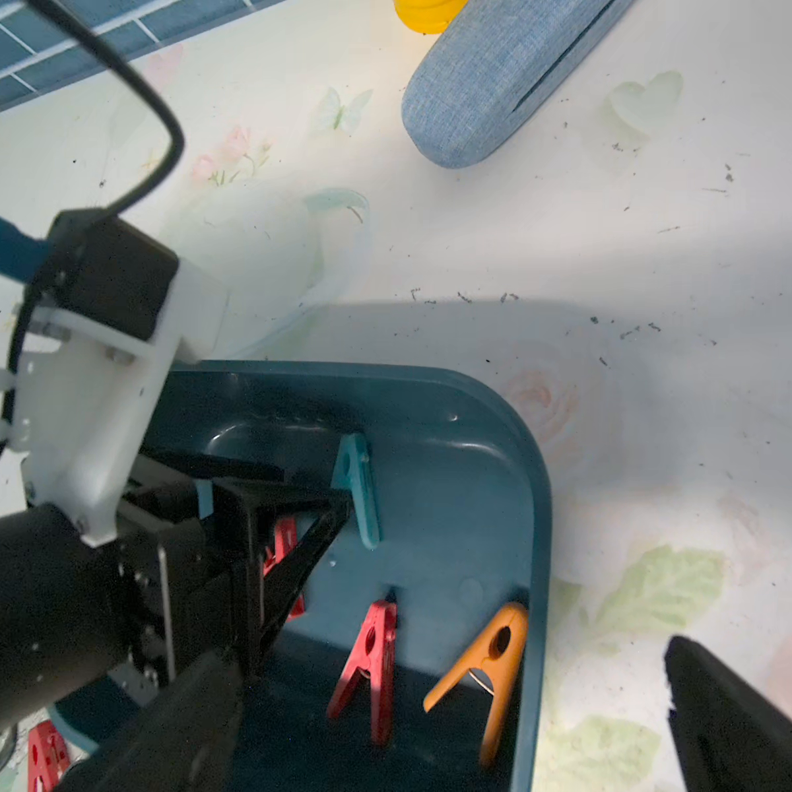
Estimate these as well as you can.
Q1. The gripper is over the orange clothespin at x=493, y=653 and must go to the light blue clothespin at x=352, y=471. Which way across the image should it move, left or right?
A1. Left.

Q2. To line the orange clothespin at x=493, y=653 up horizontally with the red clothespin at x=369, y=661 in the image, which way should it slide, right or left?
A2. Left.

Q3. Once the picture is rotated 180 degrees, which would have the smaller top-origin y pixel value, the red clothespin at x=369, y=661 or the light blue clothespin at x=352, y=471?
A3. The red clothespin.

Q4. If the screen darkens row by row starting at the bottom, which of the light blue clothespin at x=352, y=471 or the orange clothespin at x=493, y=653 goes dark first?
A4. The orange clothespin.

